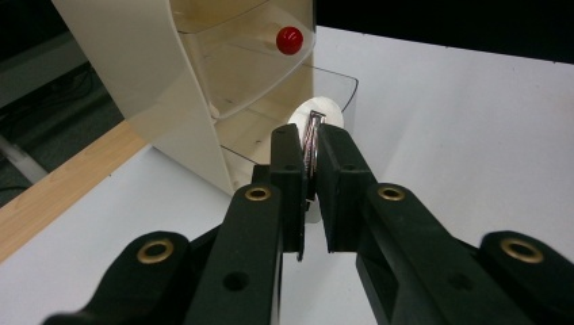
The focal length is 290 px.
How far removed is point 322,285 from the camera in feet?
0.718

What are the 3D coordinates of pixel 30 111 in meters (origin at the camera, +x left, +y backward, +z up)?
(1.471, -1.670, 0.293)

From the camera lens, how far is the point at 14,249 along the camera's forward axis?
0.940ft

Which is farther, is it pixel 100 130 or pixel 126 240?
pixel 100 130

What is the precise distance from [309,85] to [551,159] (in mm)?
238

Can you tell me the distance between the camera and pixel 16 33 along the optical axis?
57.49 inches

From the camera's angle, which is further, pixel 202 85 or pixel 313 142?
pixel 202 85

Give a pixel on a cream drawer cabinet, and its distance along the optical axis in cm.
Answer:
(137,75), 21.5 cm

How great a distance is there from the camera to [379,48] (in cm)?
44.4

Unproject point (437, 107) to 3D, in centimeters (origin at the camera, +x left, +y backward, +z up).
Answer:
(-17.5, -34.0, 6.4)

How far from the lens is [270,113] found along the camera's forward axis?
32.4 cm

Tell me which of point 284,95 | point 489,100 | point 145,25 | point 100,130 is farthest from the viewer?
point 100,130

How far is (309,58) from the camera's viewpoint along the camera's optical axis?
272mm

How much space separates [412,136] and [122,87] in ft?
0.929

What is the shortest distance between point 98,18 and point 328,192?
0.201 metres

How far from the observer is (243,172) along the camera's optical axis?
225 mm

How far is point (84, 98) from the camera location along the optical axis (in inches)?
67.65

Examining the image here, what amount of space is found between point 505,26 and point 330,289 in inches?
20.66
